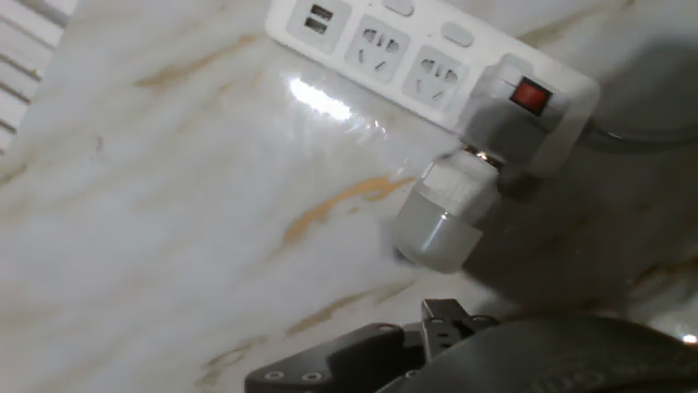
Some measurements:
In camera coordinates, the point at (15,293) has a depth of 39.4 cm.
The distance between the lens and the point at (84,20) is 35.9 cm.
As the crow flies, the point at (507,224) to the point at (9,369) is 41.8 cm.
A string stretched from the point at (540,22) to the point at (15,293) would measure 44.8 cm.
The range from the camera to the point at (540,22) is 34.2 cm.
In camera coordinates, the point at (9,369) has a depth of 40.5 cm.
Measured in 3D, the distance from the point at (181,333) to the point at (309,324) is 10.2 cm.
The distance between the lens and the point at (507,224) is 36.4 cm.
